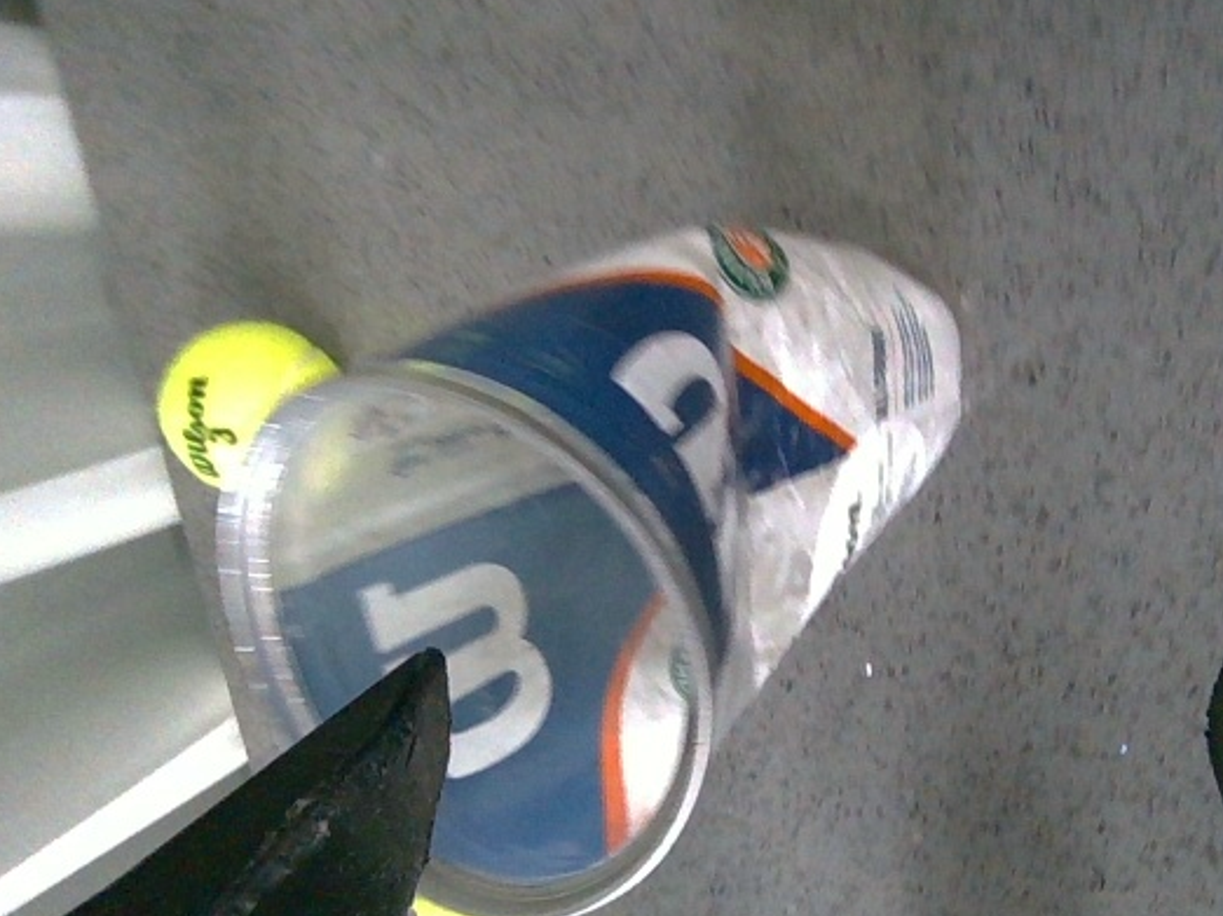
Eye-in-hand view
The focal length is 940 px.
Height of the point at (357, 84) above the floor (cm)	0
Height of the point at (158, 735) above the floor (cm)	4
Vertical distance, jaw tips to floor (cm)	21
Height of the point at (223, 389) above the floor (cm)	5
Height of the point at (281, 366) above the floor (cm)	4
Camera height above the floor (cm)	29
